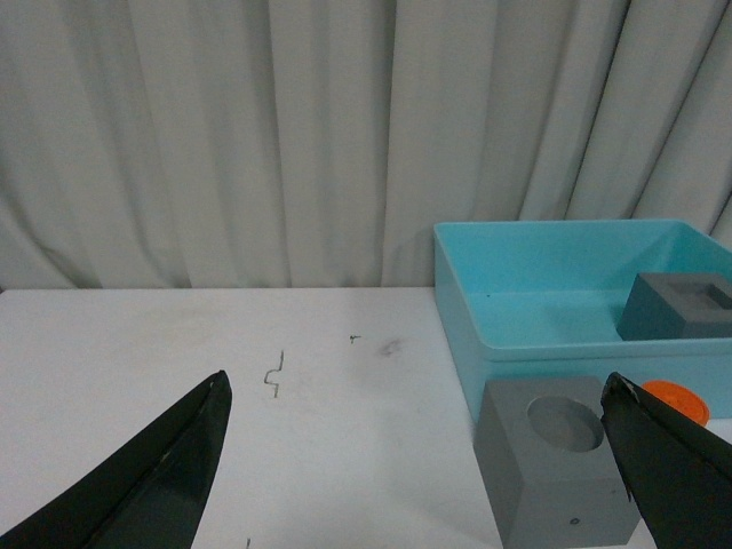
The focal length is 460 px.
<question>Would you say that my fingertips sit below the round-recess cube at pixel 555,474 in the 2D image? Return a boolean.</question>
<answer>False</answer>
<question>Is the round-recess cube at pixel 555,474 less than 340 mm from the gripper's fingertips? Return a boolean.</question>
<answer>True</answer>
